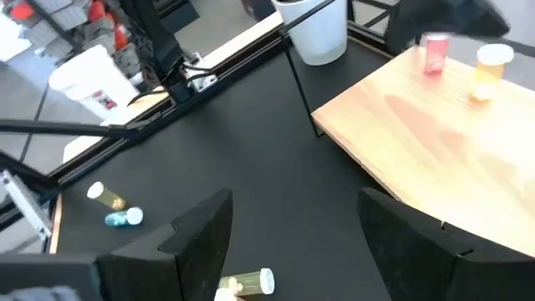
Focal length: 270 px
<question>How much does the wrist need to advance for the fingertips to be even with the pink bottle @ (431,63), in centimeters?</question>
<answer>approximately 27.8 cm</answer>
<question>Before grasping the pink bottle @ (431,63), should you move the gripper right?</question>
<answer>yes</answer>
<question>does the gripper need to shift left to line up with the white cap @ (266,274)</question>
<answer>yes</answer>
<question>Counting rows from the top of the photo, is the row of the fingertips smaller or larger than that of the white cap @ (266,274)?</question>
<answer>smaller</answer>
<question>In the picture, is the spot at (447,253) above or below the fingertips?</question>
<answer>below</answer>
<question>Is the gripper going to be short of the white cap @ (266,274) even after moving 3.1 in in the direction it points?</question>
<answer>yes</answer>
